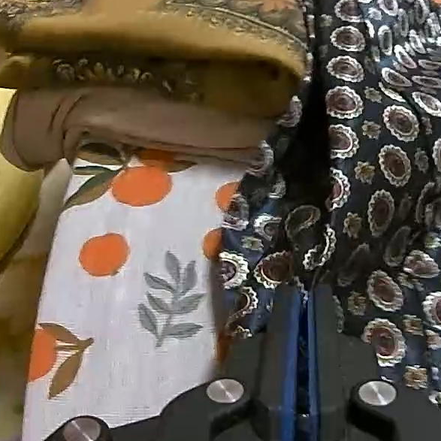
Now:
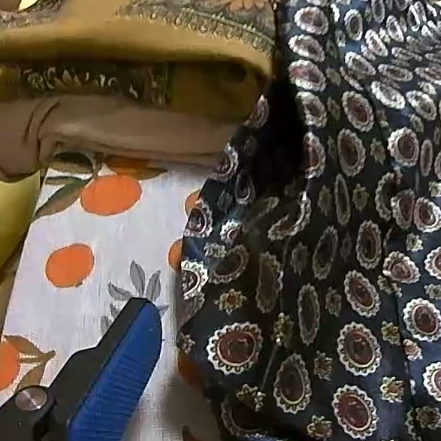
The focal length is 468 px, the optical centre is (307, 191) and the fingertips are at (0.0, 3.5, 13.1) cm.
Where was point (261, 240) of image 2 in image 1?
[294, 235]
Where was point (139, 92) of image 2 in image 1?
[172, 88]
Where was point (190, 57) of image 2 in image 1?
[225, 55]
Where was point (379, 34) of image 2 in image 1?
[405, 48]
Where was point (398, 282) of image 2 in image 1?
[419, 278]
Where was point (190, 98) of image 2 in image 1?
[221, 94]
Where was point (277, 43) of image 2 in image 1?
[309, 46]
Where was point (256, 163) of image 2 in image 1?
[285, 159]
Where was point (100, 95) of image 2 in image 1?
[130, 88]
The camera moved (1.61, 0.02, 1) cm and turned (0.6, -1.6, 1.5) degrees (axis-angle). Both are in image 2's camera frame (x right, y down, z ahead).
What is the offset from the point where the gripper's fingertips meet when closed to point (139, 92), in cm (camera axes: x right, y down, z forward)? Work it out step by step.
In image 1: (172, 88)
Lens distortion: too large to triangulate
Estimated depth ≈ 18.3 cm
Right of the camera ≈ -7.0 cm
Down from the camera ≈ -4.1 cm
From the fingertips = (right, down, depth) - fingertips = (-7.0, -4.1, 18.3) - (0.0, 3.5, 13.1) = (-7.0, -7.6, 5.2) cm
Is that point where the fingertips would close? no
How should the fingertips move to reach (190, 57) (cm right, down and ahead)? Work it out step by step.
In image 1: (225, 55)
Lens distortion: noticeable, but triangulation still works here
With the camera's turn undone = (225, 55) rotated by (-0.6, 1.6, -1.5) degrees = (235, 63)
Disparity in x = 235 - 190 = 45 px
Pixels from centre = 235 - 307 = -72 px
Depth = (focal length · move right - pixels from centre · move ahead) / disparity = (468 · 1.61 - (-72) · 1) / 45 = (753.48 - (-72)) / 45 = 825.48 / 45 = 18.3 cm
Right of the camera ≈ -4.8 cm
Down from the camera ≈ -5.5 cm
From the fingertips = (right, down, depth) - fingertips = (-4.8, -5.5, 18.3) - (0.0, 3.5, 13.1) = (-4.8, -9.0, 5.2) cm
Is that point where the fingertips would close? no
